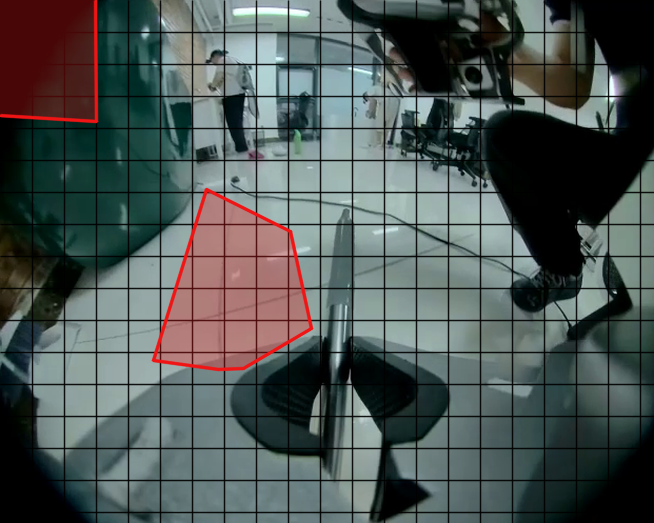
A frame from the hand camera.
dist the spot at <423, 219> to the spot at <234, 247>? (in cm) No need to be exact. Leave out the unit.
57
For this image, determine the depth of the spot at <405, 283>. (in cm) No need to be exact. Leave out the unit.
28
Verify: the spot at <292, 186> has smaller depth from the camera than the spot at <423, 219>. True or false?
False
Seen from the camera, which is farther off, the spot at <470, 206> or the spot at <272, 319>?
spot at <470, 206>
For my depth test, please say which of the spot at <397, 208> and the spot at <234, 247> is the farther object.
spot at <397, 208>
